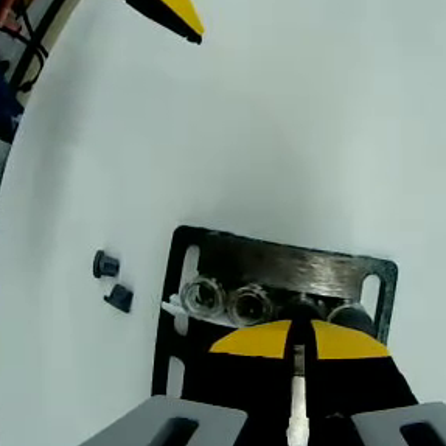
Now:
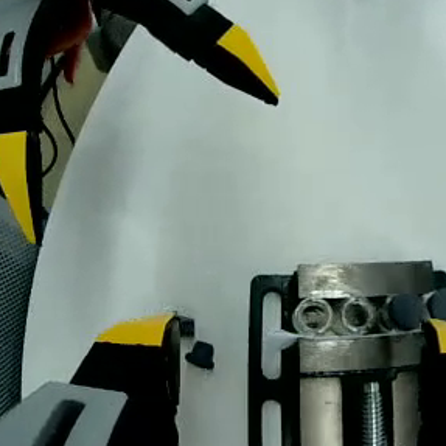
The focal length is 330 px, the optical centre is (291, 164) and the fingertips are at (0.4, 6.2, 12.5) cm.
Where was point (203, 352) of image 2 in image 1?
[121, 297]
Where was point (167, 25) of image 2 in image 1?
out of view
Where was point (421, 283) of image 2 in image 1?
[349, 281]
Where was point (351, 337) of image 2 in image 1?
[237, 327]
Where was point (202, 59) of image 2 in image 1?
out of view
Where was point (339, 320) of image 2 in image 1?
[230, 308]
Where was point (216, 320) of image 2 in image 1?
[141, 264]
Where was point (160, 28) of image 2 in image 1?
out of view
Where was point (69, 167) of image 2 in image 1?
[34, 91]
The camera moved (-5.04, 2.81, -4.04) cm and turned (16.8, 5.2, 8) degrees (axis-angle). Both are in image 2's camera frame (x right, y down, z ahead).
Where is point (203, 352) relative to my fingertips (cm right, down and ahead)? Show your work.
Same point in image 1: (121, 297)
Lens distortion: too large to triangulate
Estimated depth ≈ 17.0 cm
Right of the camera ≈ -5.2 cm
Down from the camera ≈ 11.2 cm
Offset = (right, down, depth) − fingertips = (-5.2, 11.2, 17.0) − (0.4, 6.2, 12.5) = (-5.6, 5.0, 4.5) cm
If I closed now, would that point be between the fingertips? no
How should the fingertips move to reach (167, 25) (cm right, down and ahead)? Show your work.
Same point in image 1: out of view, so can't triangulate
Estimated depth ≈ 15.9 cm
Right of the camera ≈ -6.8 cm
Down from the camera ≈ -7.6 cm
Offset = (right, down, depth) − fingertips = (-6.8, -7.6, 15.9) − (0.4, 6.2, 12.5) = (-7.2, -13.8, 3.4) cm
If I closed now, would that point be between the fingertips? no
